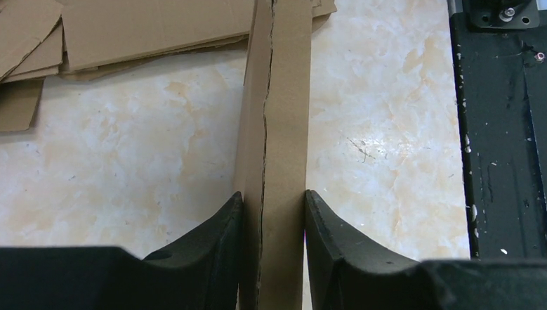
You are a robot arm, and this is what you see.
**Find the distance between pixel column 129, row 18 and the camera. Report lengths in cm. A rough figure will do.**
28 cm

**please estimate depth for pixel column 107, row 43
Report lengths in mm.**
277 mm

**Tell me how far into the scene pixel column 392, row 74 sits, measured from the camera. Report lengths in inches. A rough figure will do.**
12 in

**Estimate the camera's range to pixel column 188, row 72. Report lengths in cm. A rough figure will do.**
30 cm

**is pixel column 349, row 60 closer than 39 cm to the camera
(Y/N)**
Y

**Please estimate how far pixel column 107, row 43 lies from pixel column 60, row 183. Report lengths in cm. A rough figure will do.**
13 cm

